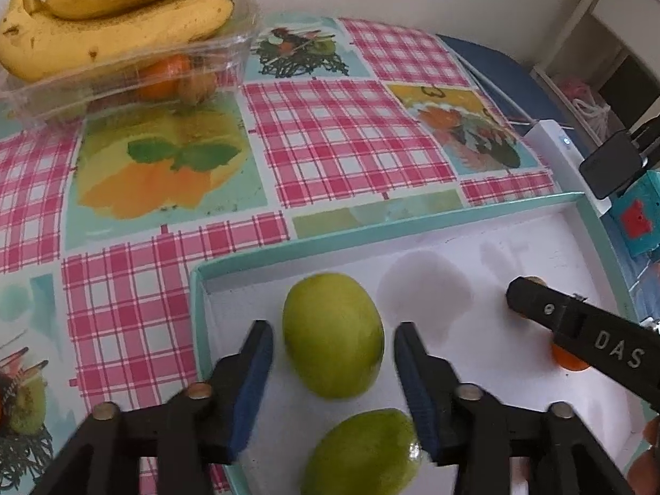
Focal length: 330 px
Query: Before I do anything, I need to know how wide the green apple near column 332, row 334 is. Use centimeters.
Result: 3.7 centimeters.
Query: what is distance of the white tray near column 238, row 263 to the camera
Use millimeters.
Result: 128 millimeters.
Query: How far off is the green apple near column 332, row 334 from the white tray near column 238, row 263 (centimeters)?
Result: 4.8 centimeters.
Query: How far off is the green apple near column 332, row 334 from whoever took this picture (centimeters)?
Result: 10.7 centimeters.
